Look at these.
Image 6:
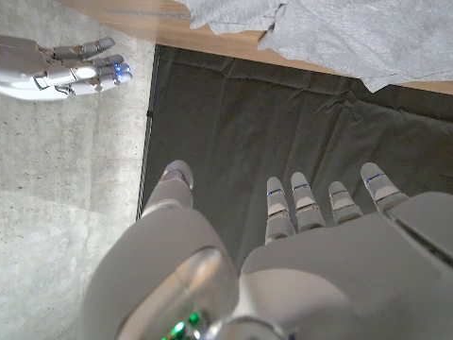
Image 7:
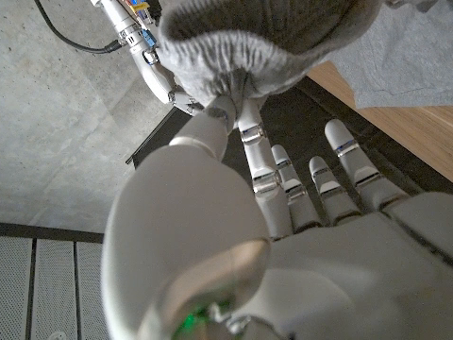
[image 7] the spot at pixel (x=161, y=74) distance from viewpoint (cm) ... 43.5
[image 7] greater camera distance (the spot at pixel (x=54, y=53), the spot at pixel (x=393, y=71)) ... spot at pixel (x=54, y=53)
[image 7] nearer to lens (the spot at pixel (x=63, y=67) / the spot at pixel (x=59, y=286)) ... spot at pixel (x=63, y=67)
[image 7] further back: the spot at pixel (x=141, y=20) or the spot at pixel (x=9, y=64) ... spot at pixel (x=9, y=64)
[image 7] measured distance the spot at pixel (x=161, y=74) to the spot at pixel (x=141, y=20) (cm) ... 8.3
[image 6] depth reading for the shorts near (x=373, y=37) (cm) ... 26.7
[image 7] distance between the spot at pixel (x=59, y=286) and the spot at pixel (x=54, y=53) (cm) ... 107.7
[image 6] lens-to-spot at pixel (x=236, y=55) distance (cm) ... 68.3
